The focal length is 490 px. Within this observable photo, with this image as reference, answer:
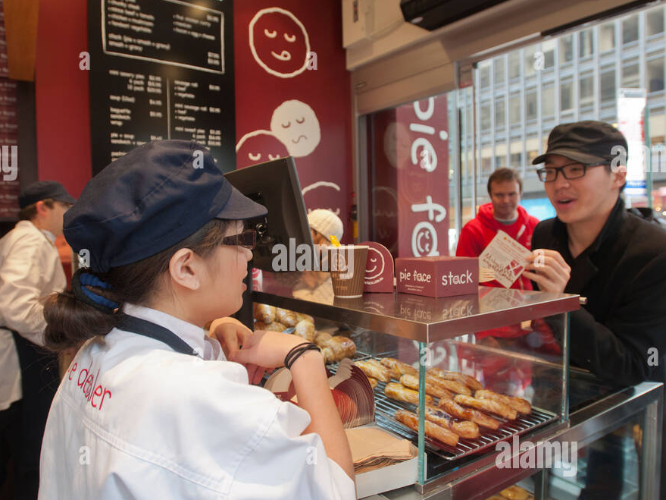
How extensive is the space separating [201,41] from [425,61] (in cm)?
158

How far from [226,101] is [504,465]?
3.00m

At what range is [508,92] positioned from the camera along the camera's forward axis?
26.7ft

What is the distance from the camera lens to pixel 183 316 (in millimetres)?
851

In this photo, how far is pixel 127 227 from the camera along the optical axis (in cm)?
73

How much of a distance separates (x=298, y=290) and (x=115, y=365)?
948mm

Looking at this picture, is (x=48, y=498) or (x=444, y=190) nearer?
(x=48, y=498)

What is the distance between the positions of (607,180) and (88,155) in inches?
106

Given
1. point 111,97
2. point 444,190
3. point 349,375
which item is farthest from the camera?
point 444,190

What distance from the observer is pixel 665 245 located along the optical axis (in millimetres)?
1683

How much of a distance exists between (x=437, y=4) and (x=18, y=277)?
9.38ft

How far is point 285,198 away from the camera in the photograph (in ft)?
4.15

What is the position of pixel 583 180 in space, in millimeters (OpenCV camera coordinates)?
(910, -247, 1867)

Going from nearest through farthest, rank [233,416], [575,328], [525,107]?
1. [233,416]
2. [575,328]
3. [525,107]

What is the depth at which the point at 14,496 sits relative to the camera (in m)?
2.50

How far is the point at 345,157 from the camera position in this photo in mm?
4285

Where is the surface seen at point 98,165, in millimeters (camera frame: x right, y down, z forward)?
(-1383, -493, 2903)

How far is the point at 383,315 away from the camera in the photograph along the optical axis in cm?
110

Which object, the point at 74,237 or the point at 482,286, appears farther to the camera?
the point at 482,286

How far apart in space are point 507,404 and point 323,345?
23.0 inches

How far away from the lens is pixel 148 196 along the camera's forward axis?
2.43ft

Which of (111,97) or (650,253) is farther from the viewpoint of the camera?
(111,97)

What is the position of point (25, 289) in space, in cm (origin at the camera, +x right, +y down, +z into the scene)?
(-144, 19, 224)
